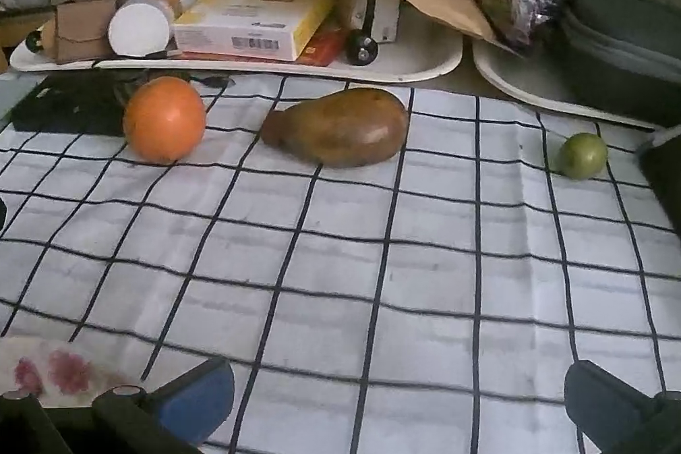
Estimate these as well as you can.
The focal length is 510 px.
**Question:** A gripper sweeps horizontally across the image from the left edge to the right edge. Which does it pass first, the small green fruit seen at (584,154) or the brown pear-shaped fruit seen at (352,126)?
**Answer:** the brown pear-shaped fruit

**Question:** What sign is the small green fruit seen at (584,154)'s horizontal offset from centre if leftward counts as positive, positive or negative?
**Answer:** negative

